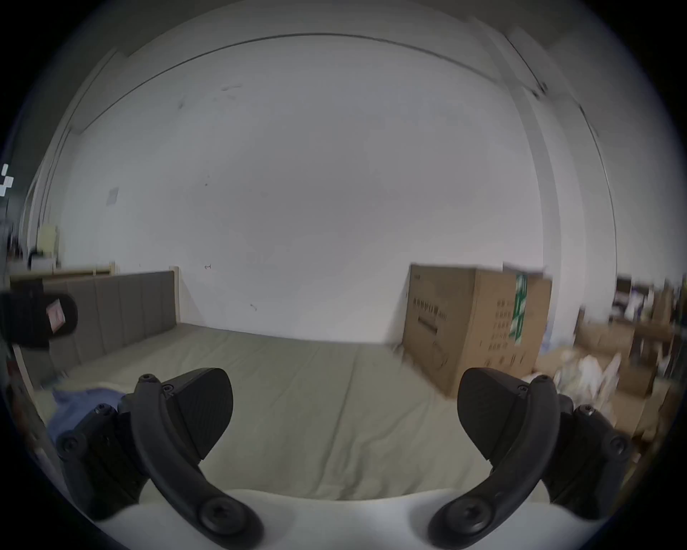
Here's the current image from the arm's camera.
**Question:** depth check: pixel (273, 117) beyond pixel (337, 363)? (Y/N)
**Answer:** Y

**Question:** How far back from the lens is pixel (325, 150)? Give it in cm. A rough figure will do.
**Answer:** around 109 cm

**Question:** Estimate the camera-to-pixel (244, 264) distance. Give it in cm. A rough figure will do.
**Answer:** around 111 cm

